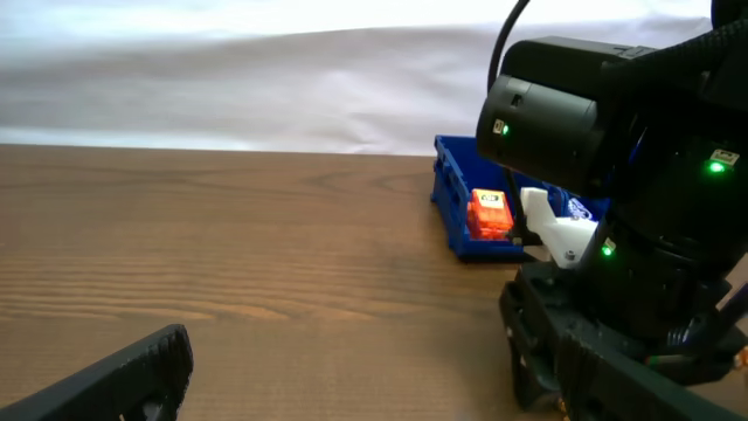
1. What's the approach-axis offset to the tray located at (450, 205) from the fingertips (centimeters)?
Roughly 30.9 cm
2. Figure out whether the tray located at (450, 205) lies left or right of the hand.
Right
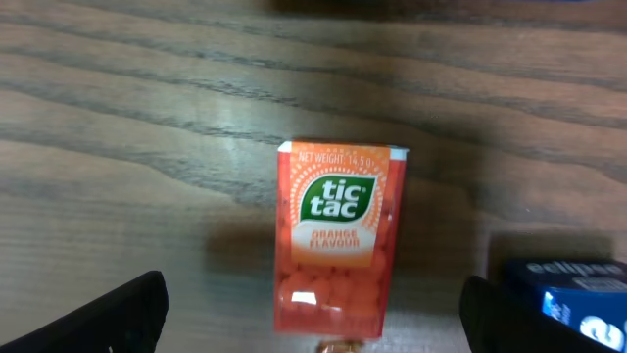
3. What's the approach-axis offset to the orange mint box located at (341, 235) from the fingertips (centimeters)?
Roughly 1.3 cm
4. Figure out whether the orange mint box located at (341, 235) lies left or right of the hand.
Right
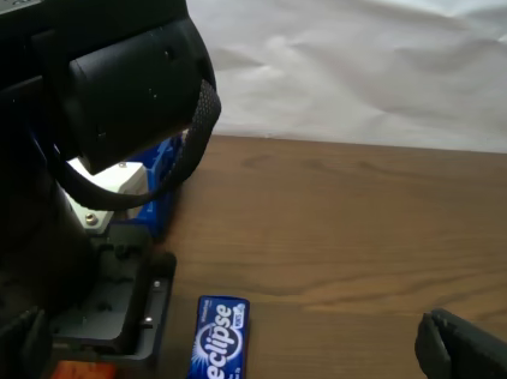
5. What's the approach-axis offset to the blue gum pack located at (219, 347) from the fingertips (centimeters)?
Roughly 10.5 cm
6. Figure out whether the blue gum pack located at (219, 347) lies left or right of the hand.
Left
